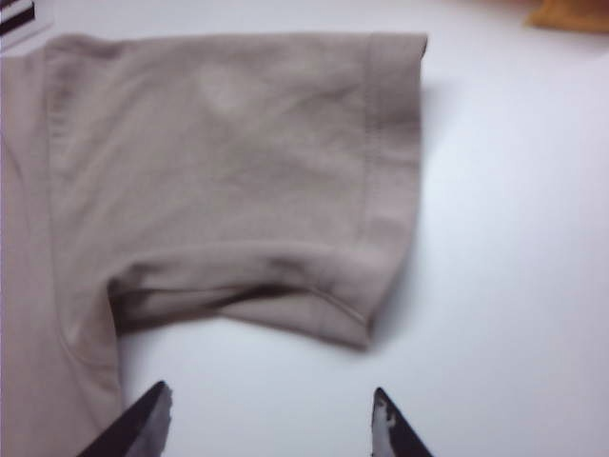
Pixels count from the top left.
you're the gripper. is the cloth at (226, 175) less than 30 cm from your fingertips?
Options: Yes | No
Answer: Yes
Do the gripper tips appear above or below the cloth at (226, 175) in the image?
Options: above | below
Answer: below
